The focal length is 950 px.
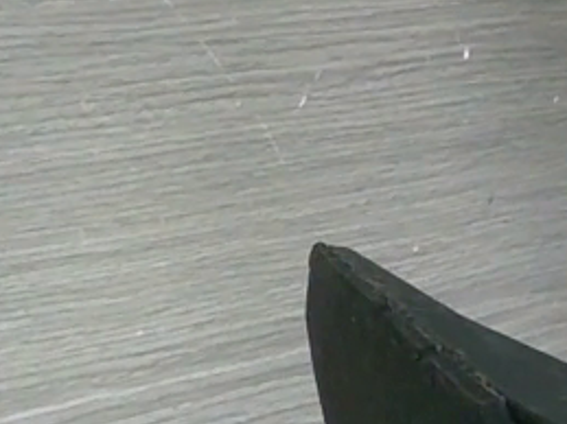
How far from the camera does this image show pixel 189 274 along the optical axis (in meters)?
0.314

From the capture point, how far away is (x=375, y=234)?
14.03 inches

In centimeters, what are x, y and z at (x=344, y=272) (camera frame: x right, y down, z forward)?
(0.8, 0.8, 13.4)

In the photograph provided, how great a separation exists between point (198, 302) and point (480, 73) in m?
0.148

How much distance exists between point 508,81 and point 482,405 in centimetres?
31.6

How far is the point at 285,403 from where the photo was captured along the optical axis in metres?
0.337

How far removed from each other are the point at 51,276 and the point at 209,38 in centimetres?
9.6

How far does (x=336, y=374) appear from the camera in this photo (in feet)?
0.448

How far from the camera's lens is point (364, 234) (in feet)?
1.161

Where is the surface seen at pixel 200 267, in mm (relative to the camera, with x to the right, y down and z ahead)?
(-29, 18, 316)

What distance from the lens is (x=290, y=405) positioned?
33.8 cm

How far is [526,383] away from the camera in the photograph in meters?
0.096

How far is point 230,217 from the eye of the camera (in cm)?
32.2

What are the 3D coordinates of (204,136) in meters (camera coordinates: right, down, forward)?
(-0.027, -0.025, 0.316)

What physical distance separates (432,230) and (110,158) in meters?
0.133

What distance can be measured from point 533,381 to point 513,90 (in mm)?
310

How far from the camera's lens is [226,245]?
322 millimetres
